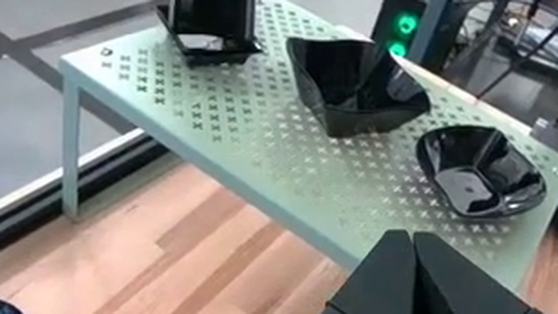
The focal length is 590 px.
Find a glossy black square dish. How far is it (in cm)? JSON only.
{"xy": [483, 175], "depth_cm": 39.5}
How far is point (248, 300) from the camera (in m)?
0.467
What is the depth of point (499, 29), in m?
2.869
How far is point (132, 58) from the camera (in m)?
0.406
